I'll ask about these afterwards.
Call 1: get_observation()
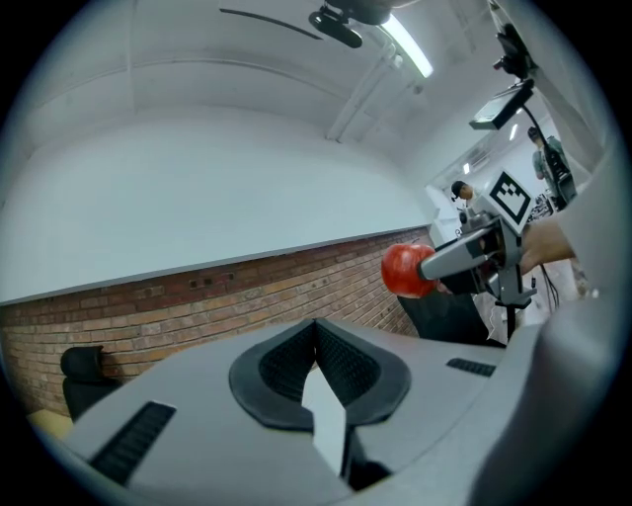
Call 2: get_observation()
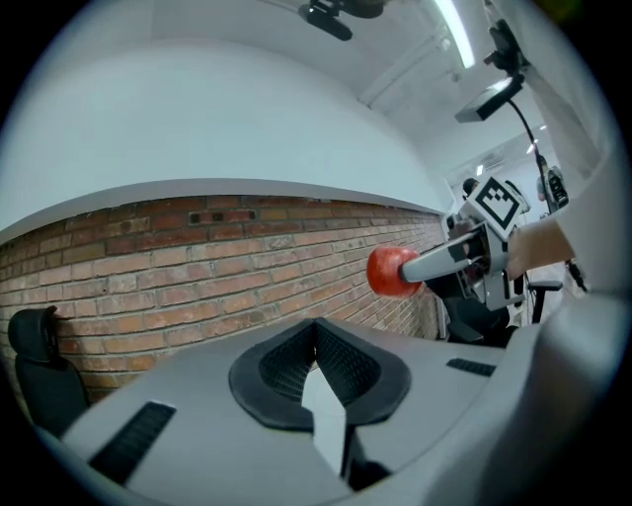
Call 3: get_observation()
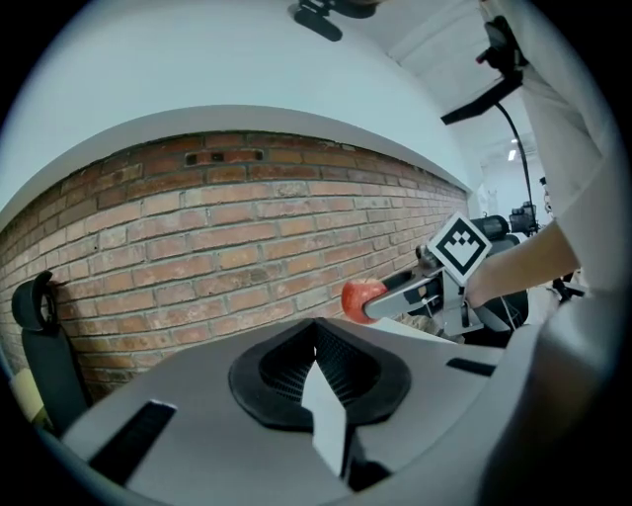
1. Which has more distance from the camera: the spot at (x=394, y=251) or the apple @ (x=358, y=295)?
the spot at (x=394, y=251)
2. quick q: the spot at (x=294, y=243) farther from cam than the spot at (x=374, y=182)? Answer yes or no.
no
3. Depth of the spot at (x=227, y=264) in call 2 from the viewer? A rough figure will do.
approx. 43 cm
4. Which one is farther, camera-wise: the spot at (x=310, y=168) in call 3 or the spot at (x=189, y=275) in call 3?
the spot at (x=310, y=168) in call 3
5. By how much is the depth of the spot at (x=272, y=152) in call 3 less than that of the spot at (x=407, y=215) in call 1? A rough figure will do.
138 cm
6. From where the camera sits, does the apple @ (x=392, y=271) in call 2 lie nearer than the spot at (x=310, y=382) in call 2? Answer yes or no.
yes
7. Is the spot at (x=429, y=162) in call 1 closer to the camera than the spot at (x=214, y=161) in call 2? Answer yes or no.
no
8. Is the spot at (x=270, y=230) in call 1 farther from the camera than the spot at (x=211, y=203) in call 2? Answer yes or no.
yes
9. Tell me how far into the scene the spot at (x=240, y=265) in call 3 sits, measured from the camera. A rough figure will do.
approx. 37 cm
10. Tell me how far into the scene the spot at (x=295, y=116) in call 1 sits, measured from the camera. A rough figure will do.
approx. 136 cm
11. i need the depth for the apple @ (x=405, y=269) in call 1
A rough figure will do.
approx. 16 cm
